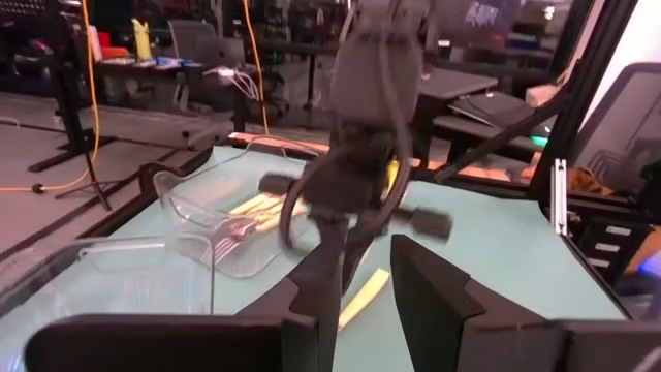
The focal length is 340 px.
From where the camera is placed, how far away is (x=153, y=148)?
2819 millimetres

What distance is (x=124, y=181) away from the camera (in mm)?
2286

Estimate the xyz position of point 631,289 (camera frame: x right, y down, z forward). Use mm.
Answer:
(716, 241, 795)

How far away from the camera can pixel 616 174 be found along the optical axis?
112.2 centimetres

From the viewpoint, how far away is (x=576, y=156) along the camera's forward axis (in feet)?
4.13

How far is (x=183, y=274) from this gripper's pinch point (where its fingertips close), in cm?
39.2

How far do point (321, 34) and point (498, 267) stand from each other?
335.1 centimetres

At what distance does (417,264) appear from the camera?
81 millimetres

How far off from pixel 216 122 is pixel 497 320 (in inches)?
123.45

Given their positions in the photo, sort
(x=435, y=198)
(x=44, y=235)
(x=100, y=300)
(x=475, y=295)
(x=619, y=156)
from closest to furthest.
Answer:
(x=475, y=295) → (x=100, y=300) → (x=435, y=198) → (x=619, y=156) → (x=44, y=235)

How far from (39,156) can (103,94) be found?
40.87 inches

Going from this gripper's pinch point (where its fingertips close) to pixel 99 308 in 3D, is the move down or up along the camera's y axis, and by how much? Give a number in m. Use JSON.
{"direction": "down", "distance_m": 0.113}

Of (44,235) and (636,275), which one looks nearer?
(636,275)

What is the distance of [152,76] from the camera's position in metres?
1.96

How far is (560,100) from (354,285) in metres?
0.52

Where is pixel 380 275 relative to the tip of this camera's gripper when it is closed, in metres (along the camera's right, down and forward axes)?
(0.053, 0.097, 0.341)

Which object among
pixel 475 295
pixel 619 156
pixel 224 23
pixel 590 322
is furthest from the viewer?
pixel 224 23

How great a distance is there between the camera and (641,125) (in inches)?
42.43

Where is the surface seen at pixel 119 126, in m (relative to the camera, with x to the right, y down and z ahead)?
(-2.044, -0.601, 3.160)

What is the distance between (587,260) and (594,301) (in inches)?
4.14

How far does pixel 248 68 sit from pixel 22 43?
4.153ft

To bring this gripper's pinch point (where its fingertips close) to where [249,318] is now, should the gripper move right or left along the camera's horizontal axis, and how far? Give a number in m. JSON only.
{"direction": "left", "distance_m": 0.019}

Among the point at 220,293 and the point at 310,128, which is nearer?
the point at 220,293

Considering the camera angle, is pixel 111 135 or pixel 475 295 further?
pixel 111 135

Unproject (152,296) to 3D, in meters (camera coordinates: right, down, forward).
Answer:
(-0.215, 0.126, 0.393)

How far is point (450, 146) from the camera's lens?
1040 millimetres

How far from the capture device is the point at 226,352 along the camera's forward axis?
0.04 meters
